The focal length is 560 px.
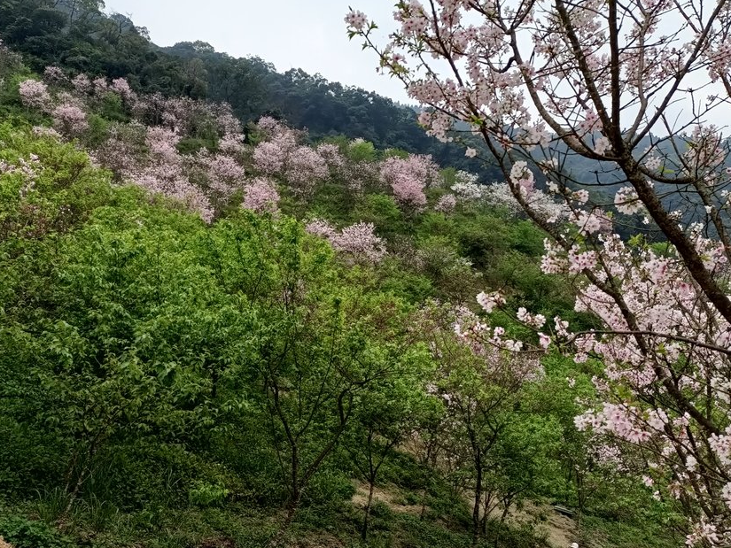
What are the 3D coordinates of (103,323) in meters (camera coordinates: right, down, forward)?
(-3.30, 0.63, 7.01)

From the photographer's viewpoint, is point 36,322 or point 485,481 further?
point 485,481

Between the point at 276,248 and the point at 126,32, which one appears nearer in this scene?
the point at 276,248

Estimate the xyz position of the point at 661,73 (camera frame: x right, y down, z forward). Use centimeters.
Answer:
(206, -139, 394)

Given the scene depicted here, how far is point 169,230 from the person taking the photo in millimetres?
14420

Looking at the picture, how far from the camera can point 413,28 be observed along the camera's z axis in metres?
3.19

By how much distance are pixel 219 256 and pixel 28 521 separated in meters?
5.94

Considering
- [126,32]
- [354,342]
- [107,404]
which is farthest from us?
[126,32]

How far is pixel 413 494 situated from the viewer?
15.4 metres

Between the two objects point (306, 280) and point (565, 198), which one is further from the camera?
point (306, 280)

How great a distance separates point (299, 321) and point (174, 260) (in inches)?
114

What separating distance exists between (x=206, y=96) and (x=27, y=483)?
4955 centimetres

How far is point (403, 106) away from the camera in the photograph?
80.7m

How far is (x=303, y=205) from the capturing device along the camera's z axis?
112 ft

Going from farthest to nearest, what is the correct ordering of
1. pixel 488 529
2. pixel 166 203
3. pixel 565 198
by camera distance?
pixel 166 203 → pixel 488 529 → pixel 565 198

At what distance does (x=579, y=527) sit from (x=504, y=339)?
18210 millimetres

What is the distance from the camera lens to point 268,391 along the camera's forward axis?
10.2 metres

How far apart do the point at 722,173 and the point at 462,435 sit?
10318 millimetres

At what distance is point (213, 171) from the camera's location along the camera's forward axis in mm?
34475

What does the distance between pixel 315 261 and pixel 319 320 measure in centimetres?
121

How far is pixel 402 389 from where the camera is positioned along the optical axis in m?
9.50

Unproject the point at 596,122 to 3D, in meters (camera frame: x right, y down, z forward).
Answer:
(1.43, -0.93, 3.49)

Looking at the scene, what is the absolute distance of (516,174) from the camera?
334 cm
